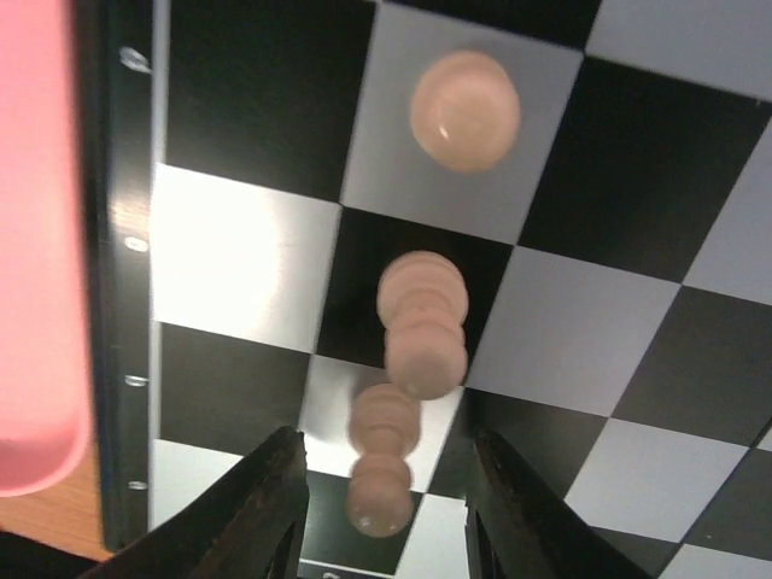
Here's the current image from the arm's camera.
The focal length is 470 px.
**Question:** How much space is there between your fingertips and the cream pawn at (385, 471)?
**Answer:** 0.016 meters

